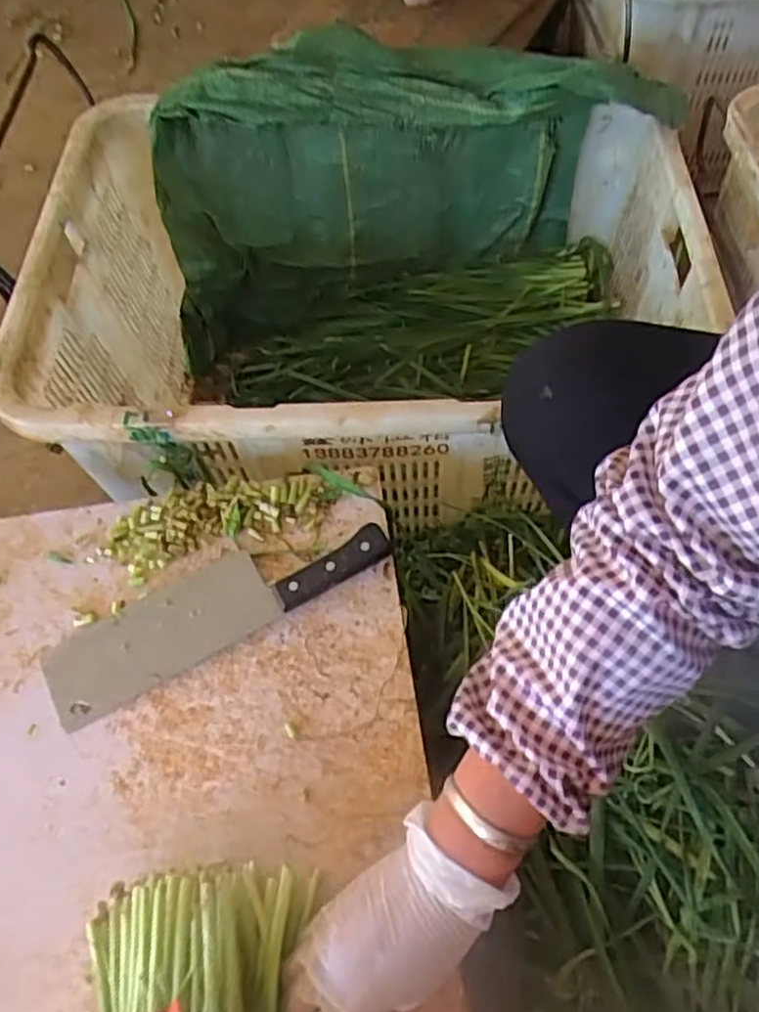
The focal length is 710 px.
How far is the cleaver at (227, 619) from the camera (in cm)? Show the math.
Edges: (53, 705), (378, 524)
Real size: about 28.8 cm
Apparent size = sqrt((378 - 53)^2 + (705 - 524)^2) = 372 px
Depth = focal length * real size / apparent size = 710 * 28.8 / 372 = 55.0 cm
